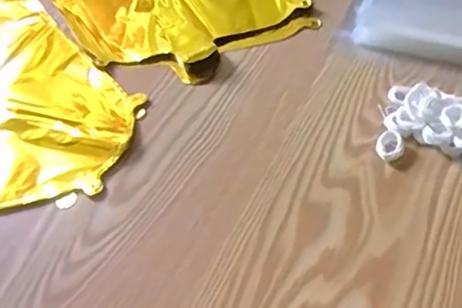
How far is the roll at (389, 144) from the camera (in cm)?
50.5
